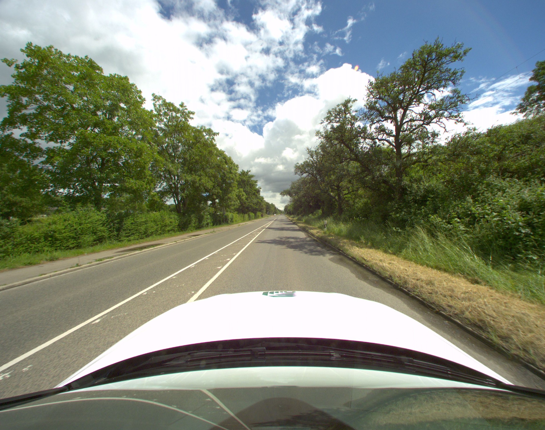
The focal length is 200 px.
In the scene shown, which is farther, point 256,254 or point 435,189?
point 435,189

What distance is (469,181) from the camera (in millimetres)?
7950

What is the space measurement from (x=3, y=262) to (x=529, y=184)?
56.5ft

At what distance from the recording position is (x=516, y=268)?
479 centimetres

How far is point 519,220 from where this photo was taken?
5293mm

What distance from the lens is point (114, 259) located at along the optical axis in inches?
328

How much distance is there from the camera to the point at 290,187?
5348cm

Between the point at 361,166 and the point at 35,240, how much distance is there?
1633 centimetres

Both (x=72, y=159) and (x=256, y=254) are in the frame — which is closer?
(x=256, y=254)

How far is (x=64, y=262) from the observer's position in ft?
25.7

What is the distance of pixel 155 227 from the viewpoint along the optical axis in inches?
673

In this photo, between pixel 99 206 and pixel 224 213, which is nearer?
pixel 99 206

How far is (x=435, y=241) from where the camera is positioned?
640 cm

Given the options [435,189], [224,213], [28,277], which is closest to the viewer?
[28,277]

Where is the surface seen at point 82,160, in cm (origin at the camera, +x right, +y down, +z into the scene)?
(-1160, -314, 1222)

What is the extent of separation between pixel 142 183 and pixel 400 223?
15.9m

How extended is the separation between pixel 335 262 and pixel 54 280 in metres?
7.94

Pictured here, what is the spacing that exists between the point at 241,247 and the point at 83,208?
31.5 feet

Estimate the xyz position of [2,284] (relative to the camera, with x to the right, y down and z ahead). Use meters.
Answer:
(-6.99, 1.78, 5.21)

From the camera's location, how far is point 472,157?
869 centimetres

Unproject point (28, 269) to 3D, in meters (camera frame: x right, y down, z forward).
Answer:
(-8.23, 1.83, 6.76)

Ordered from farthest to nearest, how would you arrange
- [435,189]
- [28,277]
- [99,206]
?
[99,206], [435,189], [28,277]

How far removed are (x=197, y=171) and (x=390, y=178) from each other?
18297 mm
